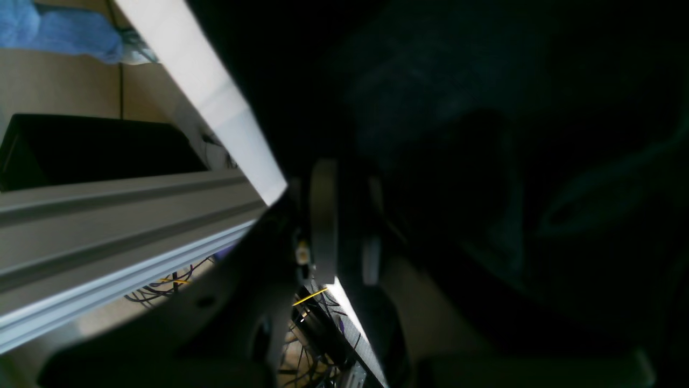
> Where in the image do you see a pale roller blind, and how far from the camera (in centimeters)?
No pale roller blind in view, so I can't say.
> is there an aluminium rail here
yep
